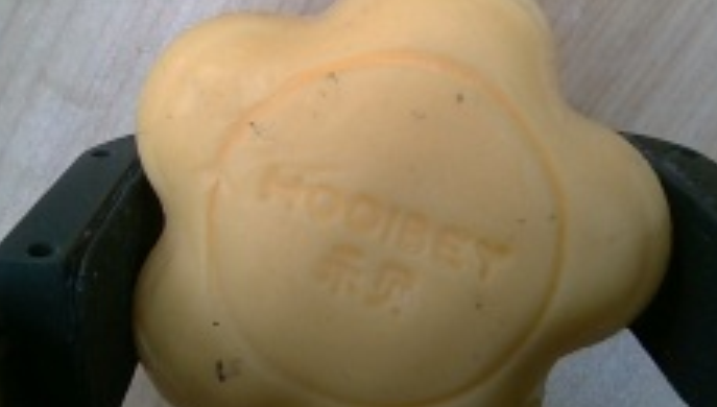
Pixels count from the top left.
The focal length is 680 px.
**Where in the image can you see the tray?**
not visible

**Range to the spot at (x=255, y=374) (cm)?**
6.5 cm

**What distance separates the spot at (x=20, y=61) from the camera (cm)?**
10.9 cm

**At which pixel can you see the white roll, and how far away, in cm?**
no white roll in this image

